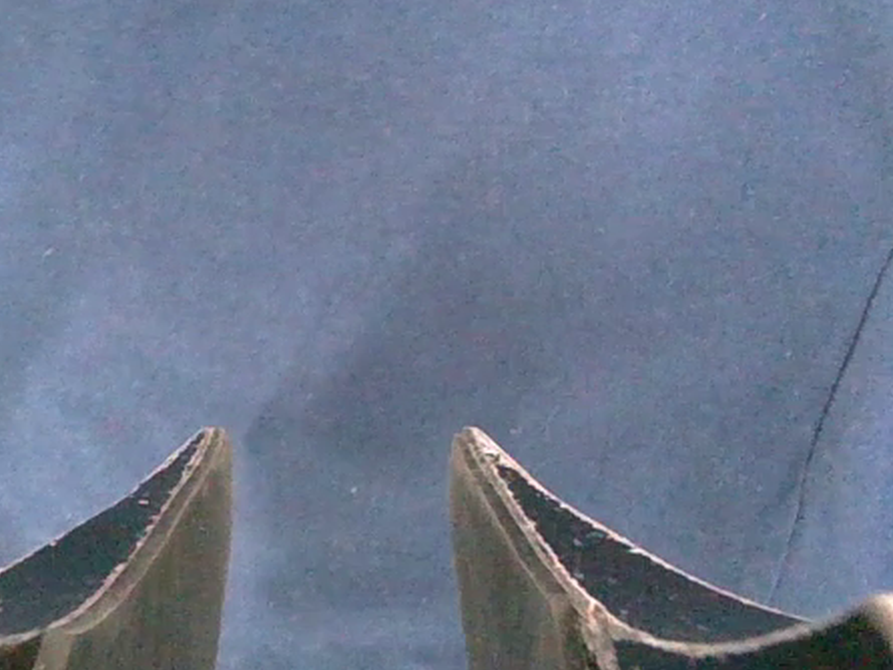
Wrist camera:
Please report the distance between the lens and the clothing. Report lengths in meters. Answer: 0.165
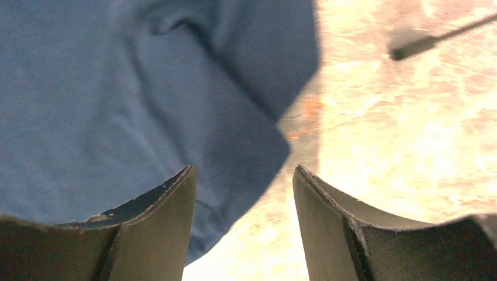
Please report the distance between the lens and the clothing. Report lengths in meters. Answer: 0.172
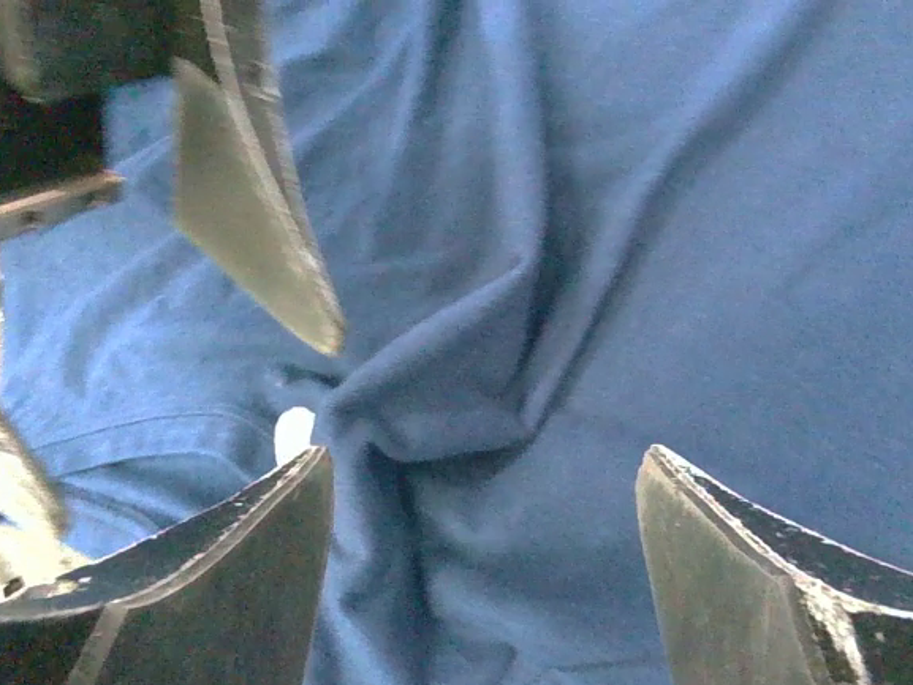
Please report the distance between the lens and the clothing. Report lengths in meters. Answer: 0.215
